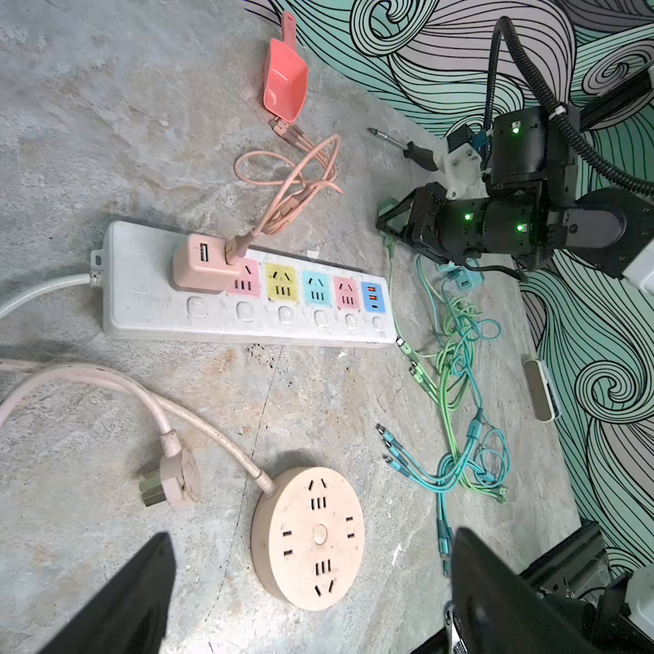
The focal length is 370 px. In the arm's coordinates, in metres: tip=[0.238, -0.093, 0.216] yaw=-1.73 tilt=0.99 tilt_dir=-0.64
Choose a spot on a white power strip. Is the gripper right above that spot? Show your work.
White power strip: pixel (295, 301)
Where the gripper would land: (134, 513)
Offset right in the picture ≈ 0.110 m
Offset up in the picture ≈ 0.170 m
Picture right, in the arm's axes = (cos(yaw), sin(yaw)) = (cos(-1.73), sin(-1.73)) = (-0.159, -0.987)
Picture up, in the arm's axes = (-sin(yaw), cos(yaw)) = (0.987, -0.159)
Move = offset right · picture right + offset up · picture up = 0.110 · (-0.159, -0.987) + 0.170 · (0.987, -0.159) = (0.150, -0.136) m
Goal = tip + move = (0.238, -0.093) + (0.150, -0.136) = (0.388, -0.229) m
Distance to move = √(0.150² + (-0.136)²) = 0.202 m
Lined up (within 0.02 m)? 0.202 ≥ 0.02, so no
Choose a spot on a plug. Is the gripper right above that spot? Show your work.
Plug: pixel (207, 271)
Where the gripper would land: (134, 513)
Offset right in the picture ≈ 0.009 m
Offset up in the picture ≈ 0.145 m
Picture right, in the arm's axes = (cos(yaw), sin(yaw)) = (cos(-1.73), sin(-1.73)) = (-0.159, -0.987)
Picture up, in the arm's axes = (-sin(yaw), cos(yaw)) = (0.987, -0.159)
Move = offset right · picture right + offset up · picture up = 0.009 · (-0.159, -0.987) + 0.145 · (0.987, -0.159) = (0.142, -0.032) m
Goal = tip + move = (0.238, -0.093) + (0.142, -0.032) = (0.380, -0.125) m
Distance to move = √(0.142² + (-0.032)²) = 0.146 m
Lined up (within 0.02 m)? 0.146 ≥ 0.02, so no
